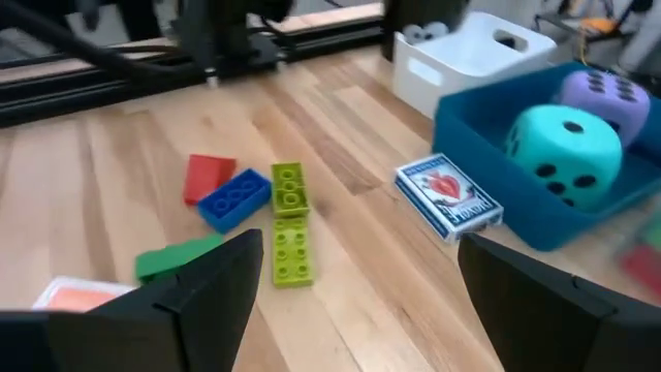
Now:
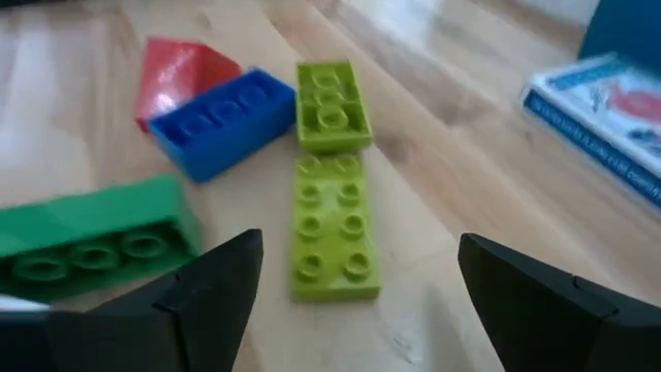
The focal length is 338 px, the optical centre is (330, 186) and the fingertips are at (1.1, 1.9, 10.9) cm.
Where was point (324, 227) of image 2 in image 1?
[287, 254]
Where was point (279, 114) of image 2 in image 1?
[263, 194]
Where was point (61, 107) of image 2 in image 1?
[130, 189]
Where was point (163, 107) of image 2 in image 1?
[202, 195]
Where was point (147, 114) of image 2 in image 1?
[193, 199]
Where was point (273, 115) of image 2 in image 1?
[259, 195]
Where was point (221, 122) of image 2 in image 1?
[233, 202]
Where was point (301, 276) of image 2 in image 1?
[278, 276]
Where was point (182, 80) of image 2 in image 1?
[210, 178]
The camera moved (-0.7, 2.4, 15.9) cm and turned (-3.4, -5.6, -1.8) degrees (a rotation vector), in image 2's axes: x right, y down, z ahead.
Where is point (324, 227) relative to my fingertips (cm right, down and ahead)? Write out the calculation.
Match in image 1: (287, 254)
Lens distortion: small
Corrected for the turn = (287, 254) rotated by (3.4, 5.6, 1.8) degrees = (319, 232)
Parallax in x = 319 - 324 = -5 px, too small to triangulate
Depth ~ 13.4 cm
Right of the camera = (x - centre x) * depth / focal length = (324 - 330) * 13.4 / 338 = -0.2 cm
Down from the camera = (y - centre y) * depth / focal length = (227 - 186) * 13.4 / 338 = 1.6 cm
From the fingertips = (right, down, depth) - fingertips = (-0.2, 1.6, 13.4) - (1.1, 1.9, 10.9) = (-1.3, -0.3, 2.5) cm
Would the fingertips close on that exact spot? no
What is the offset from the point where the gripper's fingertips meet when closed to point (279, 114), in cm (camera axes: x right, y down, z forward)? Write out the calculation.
Match in image 1: (263, 194)
Lens distortion: small
Corrected for the turn = (263, 194) rotated by (3.4, 5.6, 1.8) degrees = (297, 172)
Parallax in y = 172 - 114 = 58 px
Pixels from centre = 172 - 186 = -14 px
Depth = (focal length * move down - pixels from centre * move ahead) / parallax = (338 * 2.4 - (-14) * 15.9) / 58 = (811.2 - (-222.6)) / 58 = 1033.8 / 58 = 17.8 cm
Right of the camera = (x - centre x) * depth / focal length = (279 - 330) * 17.8 / 338 = -2.7 cm
Down from the camera = (y - centre y) * depth / focal length = (114 - 186) * 17.8 / 338 = -3.8 cm
From the fingertips = (right, down, depth) - fingertips = (-2.7, -3.8, 17.8) - (1.1, 1.9, 10.9) = (-3.8, -5.7, 6.9) cm
Would the fingertips close on that exact spot? no
